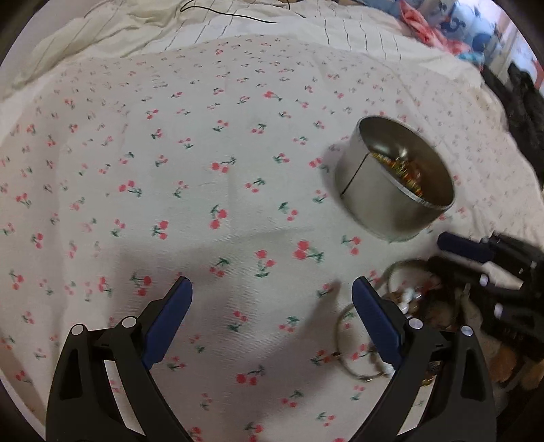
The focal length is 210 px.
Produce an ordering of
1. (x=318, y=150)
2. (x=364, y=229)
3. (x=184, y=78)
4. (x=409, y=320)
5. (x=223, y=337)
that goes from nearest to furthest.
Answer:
1. (x=409, y=320)
2. (x=223, y=337)
3. (x=364, y=229)
4. (x=318, y=150)
5. (x=184, y=78)

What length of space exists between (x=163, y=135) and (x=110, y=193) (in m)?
0.069

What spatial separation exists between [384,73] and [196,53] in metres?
0.329

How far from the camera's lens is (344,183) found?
0.476 ft

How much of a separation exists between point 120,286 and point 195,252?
0.205 ft

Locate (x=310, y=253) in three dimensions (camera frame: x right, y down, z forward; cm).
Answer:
(2.7, 2.1, 13.5)

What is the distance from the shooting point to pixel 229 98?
0.610 ft

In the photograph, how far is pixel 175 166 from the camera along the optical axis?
0.150 meters

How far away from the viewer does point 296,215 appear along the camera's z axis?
144mm

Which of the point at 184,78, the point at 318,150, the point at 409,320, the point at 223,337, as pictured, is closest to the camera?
the point at 409,320

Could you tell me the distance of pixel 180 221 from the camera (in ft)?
0.458

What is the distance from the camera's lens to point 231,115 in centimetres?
17.3

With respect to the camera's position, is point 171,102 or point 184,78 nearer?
point 171,102

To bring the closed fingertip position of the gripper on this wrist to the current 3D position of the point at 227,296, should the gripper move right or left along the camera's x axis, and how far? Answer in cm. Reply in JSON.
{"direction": "left", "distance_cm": 2.7}

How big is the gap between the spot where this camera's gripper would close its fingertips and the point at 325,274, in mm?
37

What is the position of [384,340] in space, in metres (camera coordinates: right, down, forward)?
(0.048, 0.050, 0.068)

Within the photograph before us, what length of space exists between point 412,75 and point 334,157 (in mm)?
368

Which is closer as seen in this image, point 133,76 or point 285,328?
point 285,328

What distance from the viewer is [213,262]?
13.2cm

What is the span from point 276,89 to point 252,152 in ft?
0.334

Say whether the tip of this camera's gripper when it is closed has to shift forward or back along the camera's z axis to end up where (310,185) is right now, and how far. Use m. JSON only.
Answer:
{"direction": "forward", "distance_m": 0.025}

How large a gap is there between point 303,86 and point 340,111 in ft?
0.181

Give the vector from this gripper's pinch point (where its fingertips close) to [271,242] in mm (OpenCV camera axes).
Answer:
(1, -21, 7)

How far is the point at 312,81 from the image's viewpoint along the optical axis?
0.225 metres

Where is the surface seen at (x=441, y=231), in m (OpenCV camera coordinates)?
(0.168, 0.009, 0.154)

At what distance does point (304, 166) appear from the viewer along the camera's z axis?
0.163 metres

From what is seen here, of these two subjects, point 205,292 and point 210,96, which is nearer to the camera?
point 205,292
